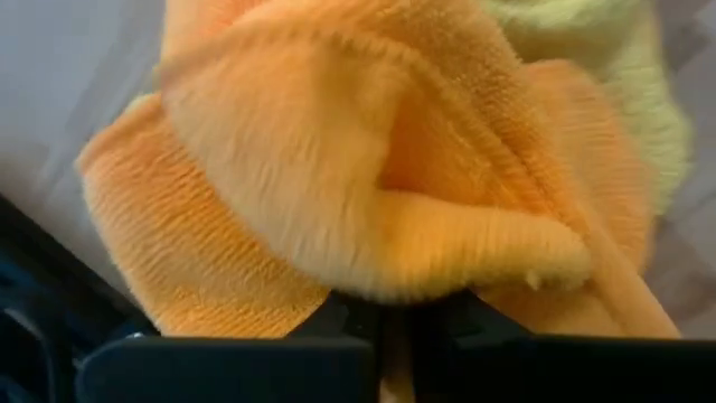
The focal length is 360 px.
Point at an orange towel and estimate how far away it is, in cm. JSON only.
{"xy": [354, 157], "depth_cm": 8.0}
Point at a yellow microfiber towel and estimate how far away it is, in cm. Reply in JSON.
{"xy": [595, 33], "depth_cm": 10.1}
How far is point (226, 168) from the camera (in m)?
0.081
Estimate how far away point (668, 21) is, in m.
0.109
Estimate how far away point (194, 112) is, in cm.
8.1
